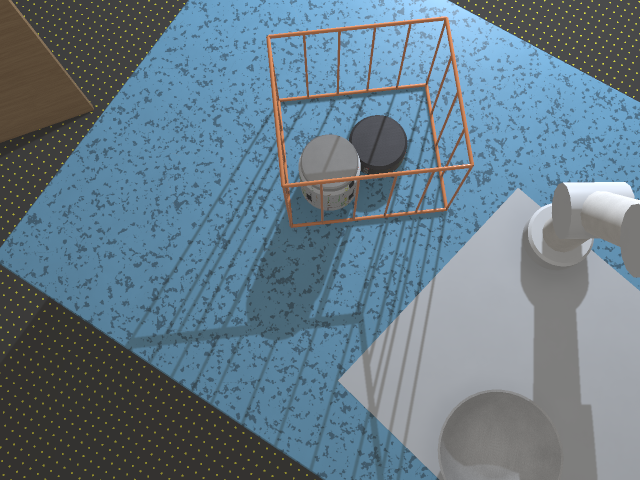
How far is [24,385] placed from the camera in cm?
155.4

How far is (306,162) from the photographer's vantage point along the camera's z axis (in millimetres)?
902

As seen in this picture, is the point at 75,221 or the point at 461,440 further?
the point at 75,221

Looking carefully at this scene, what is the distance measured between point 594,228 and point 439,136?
11.20 inches

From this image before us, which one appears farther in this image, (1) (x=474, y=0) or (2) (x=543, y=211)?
(1) (x=474, y=0)

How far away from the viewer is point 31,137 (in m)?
1.704

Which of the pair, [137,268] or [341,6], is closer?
[137,268]

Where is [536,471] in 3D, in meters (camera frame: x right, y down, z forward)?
(0.282, 0.302, 0.878)

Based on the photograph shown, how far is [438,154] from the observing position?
0.999 metres

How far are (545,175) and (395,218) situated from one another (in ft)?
0.761

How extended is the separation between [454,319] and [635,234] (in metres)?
0.351

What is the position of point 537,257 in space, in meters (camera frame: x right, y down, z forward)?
(0.303, 0.024, 0.939)

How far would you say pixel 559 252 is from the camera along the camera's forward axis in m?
0.930

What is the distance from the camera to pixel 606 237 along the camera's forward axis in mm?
737

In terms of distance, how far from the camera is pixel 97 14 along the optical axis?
5.863 ft

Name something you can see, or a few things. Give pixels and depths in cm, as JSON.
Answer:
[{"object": "bowl", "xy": [499, 440], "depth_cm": 90.0}, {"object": "jar", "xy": [329, 164], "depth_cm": 90.1}]

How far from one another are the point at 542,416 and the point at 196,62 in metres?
0.717

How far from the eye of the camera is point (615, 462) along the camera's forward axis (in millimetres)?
895
